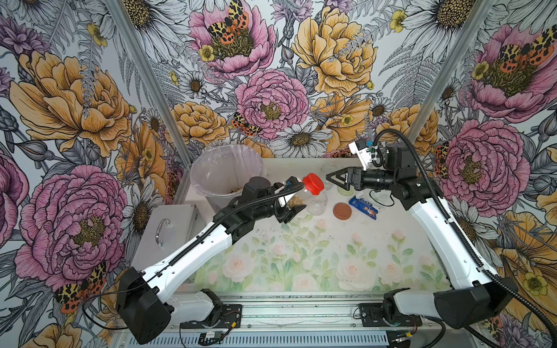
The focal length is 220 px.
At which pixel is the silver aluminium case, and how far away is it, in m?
(163, 222), 0.770 m
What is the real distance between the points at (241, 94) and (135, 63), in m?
0.402
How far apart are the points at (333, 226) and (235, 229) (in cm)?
58.6
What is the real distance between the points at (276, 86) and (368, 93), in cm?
41.1
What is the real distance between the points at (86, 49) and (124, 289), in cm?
67.2
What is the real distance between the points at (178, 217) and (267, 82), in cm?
65.4
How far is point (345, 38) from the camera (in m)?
0.819
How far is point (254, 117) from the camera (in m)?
1.065
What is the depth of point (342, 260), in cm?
88.8
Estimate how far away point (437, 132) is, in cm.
97.1
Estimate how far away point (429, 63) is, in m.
0.884
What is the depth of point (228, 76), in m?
0.918
